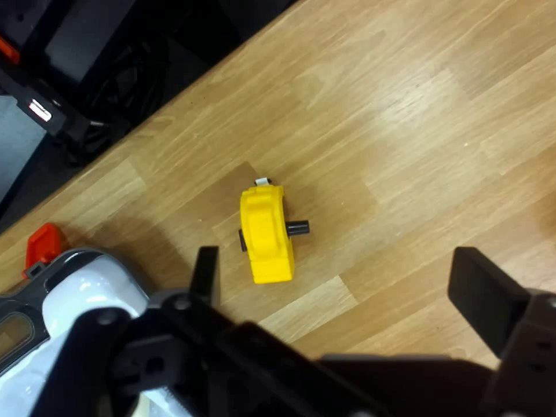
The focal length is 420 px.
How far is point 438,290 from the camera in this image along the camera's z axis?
0.32 m

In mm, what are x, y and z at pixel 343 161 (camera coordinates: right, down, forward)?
(47, -34, 308)

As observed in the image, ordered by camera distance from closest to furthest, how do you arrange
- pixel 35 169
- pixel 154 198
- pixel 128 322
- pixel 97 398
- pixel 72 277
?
pixel 97 398 < pixel 128 322 < pixel 72 277 < pixel 154 198 < pixel 35 169

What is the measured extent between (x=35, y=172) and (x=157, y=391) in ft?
0.73

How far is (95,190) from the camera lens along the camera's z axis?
1.071ft

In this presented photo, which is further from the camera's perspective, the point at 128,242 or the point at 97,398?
the point at 128,242

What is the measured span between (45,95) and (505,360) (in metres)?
0.29

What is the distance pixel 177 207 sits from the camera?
0.32 metres

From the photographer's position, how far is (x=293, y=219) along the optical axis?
1.045 ft

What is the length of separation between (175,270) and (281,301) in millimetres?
88

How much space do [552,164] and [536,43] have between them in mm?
81

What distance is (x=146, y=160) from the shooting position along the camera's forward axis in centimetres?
32.0

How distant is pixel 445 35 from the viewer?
0.949ft

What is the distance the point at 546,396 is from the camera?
0.08 m

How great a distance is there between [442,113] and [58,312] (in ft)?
0.96

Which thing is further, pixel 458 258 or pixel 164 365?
pixel 458 258

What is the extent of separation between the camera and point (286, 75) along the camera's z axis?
301 mm

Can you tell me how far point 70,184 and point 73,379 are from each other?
0.28m

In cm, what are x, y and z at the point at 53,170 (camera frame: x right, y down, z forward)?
(-20.3, -3.4, 37.6)

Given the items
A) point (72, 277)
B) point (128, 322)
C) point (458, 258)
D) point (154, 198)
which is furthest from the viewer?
point (154, 198)

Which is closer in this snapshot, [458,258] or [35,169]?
[458,258]

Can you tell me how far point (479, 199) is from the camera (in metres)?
0.30

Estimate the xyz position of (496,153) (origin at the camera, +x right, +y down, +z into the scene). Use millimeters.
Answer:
(150, -38, 299)
